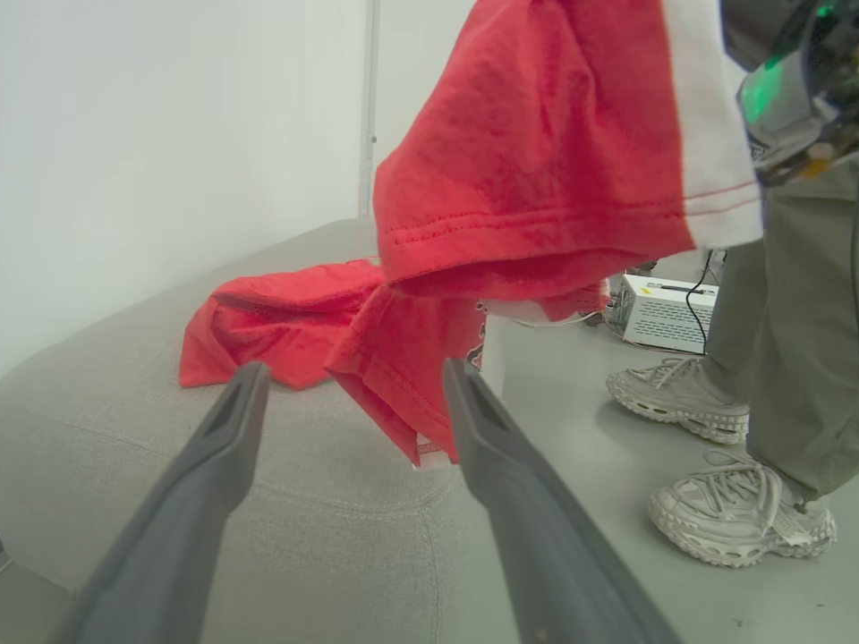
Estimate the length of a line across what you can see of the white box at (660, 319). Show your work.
Real span ≈ 19.4 cm
Endpoints: (656, 345), (667, 280)
Span in pixels = √((667 − 656)² + (345 − 280)²) = 66 px
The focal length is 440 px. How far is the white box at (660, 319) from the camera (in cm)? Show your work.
Depth = focal length × real span / span in pixels = 440 × 19.4 / 66 = 129.3 cm
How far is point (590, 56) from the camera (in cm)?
14.0
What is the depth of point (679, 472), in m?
0.848
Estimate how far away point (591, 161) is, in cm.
14.8
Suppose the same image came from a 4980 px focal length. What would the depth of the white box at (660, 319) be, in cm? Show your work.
Depth = focal length × real span / span in pixels = 4980 × 19.4 / 66 = 1463.8 cm
